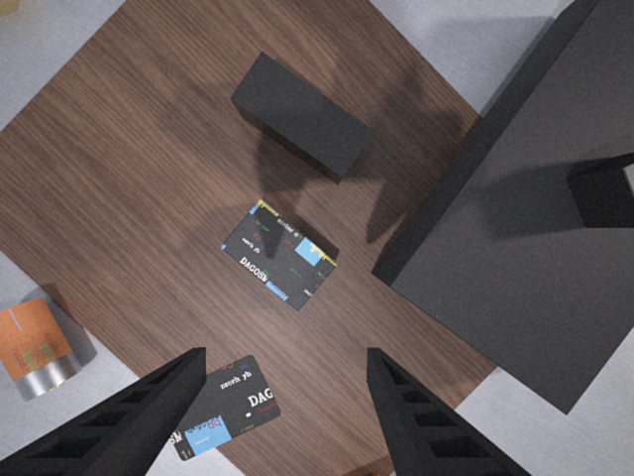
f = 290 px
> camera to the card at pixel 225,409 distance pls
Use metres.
About 0.227 m.
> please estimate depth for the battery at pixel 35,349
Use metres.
About 0.195 m.
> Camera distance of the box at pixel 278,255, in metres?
About 0.202 m.
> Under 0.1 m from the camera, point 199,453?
No.
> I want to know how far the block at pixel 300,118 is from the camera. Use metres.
About 0.186 m.
